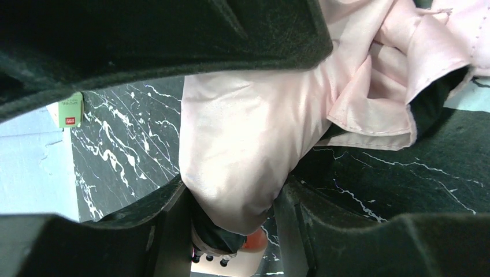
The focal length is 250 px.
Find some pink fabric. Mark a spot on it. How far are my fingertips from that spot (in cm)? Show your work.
Where the fingertips would meet: at (236, 170), depth ~ 14.9 cm
Pink fabric: at (259, 115), depth ~ 9.5 cm
Forward = object depth - fingertip depth = 9.5 - 14.9 = -5.4 cm
Right of the fingertips ~ 1.0 cm
Down from the fingertips ~ -2.7 cm
Total distance = sqrt(forward**2 + right**2 + down**2) = sqrt((-5.4)**2 + 1.0**2 + (-2.7)**2) = 6.1 cm
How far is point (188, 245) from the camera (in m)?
0.111
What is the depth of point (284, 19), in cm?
7.3
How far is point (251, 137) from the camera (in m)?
0.097
